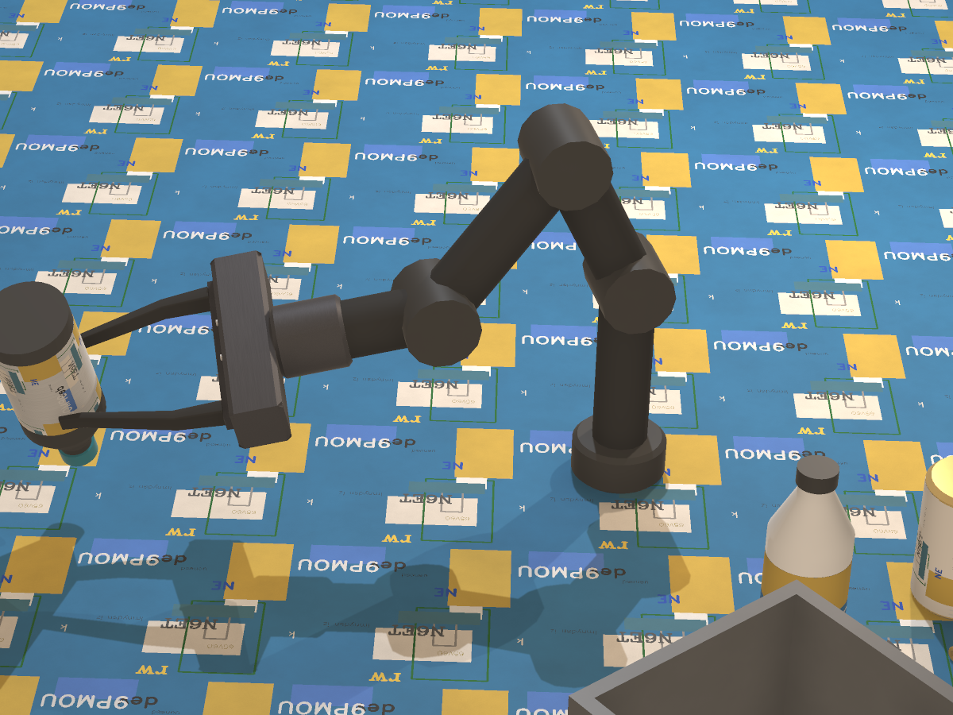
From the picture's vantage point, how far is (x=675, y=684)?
163.1 cm

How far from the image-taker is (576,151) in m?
1.886

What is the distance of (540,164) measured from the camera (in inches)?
74.28

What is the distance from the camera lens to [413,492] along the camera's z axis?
6.756ft

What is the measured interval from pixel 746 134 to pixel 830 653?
104.0 centimetres

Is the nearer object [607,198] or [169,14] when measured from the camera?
[607,198]

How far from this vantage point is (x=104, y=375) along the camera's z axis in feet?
7.215

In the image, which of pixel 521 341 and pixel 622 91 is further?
pixel 622 91

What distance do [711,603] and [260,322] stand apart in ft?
1.340

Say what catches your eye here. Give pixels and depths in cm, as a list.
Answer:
- bottle [48,369]: 186.6 cm

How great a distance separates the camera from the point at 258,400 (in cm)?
187.7

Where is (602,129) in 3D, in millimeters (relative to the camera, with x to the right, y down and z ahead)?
(131, -237, 2618)

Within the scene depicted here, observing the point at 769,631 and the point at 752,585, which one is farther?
the point at 752,585

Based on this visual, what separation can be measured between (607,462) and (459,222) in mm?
469

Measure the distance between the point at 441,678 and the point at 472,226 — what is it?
13.52 inches

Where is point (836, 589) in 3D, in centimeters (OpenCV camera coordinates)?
(25.8, 16.6, 180.4)

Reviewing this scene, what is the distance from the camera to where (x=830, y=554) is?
1.783 m

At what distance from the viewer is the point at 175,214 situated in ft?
8.022
